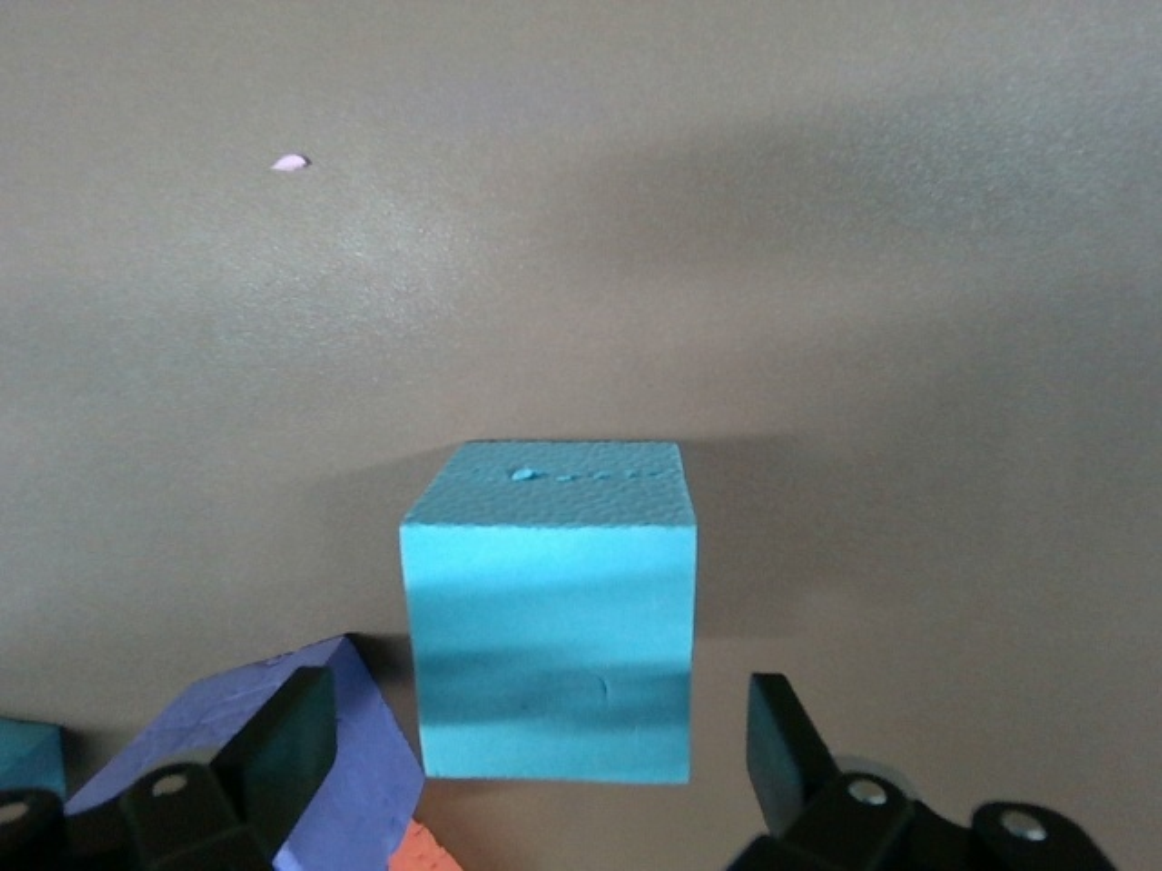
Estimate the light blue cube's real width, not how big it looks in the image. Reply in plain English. To grasp the light blue cube, the gripper must open about 59 mm.
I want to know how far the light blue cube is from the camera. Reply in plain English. From the look of it, the light blue cube is 145 mm from the camera.
